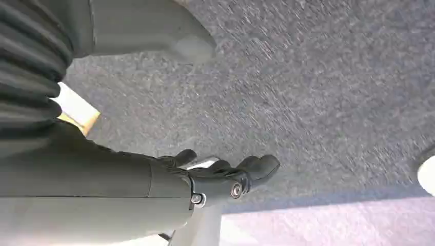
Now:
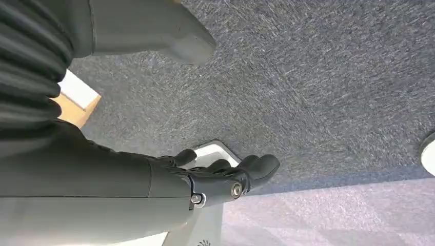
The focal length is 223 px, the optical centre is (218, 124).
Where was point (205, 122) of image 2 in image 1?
[202, 139]
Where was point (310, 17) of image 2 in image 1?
[302, 40]
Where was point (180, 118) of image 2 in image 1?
[177, 135]
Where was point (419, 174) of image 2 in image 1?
[417, 192]
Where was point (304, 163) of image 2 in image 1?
[302, 180]
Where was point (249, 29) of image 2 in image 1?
[244, 51]
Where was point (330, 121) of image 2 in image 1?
[325, 139]
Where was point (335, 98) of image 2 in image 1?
[329, 117]
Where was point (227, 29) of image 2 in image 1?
[222, 51]
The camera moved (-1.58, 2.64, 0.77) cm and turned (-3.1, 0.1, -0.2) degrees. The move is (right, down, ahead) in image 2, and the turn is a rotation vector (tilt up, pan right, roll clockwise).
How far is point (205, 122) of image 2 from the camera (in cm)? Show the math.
Same point in image 1: (202, 139)
Lens distortion: small
With the camera's turn undone = (202, 139) rotated by (3.1, -0.1, 0.2) degrees = (202, 127)
Shift in y = 127 - 122 = 5 px, too small to triangulate
Estimated depth ≈ 116.2 cm
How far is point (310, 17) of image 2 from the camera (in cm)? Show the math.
Same point in image 1: (302, 40)
Lens distortion: small
With the camera's turn undone = (302, 40) rotated by (3.1, -0.1, 0.2) degrees = (304, 26)
Shift in y = 26 - 17 = 9 px, too small to triangulate
Estimated depth ≈ 63.2 cm
